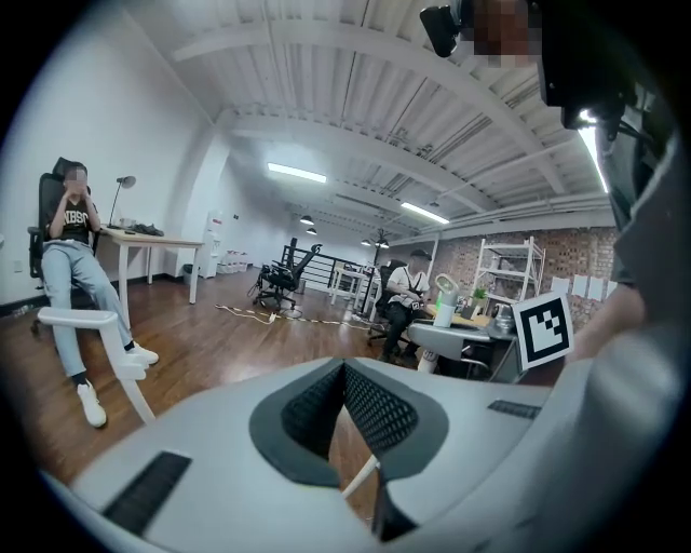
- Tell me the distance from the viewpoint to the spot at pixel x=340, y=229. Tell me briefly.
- Looks like 5.59 m.
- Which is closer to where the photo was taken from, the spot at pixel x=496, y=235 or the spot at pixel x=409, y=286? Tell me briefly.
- The spot at pixel x=409, y=286 is closer.
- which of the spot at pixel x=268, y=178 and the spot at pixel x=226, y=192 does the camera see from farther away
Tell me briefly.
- I think the spot at pixel x=268, y=178.
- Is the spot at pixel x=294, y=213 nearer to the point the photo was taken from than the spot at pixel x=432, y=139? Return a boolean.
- false
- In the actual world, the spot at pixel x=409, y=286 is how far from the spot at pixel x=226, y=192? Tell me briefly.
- Roughly 4.13 m.
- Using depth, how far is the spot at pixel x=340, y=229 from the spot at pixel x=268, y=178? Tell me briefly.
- The distance is about 2.97 m.
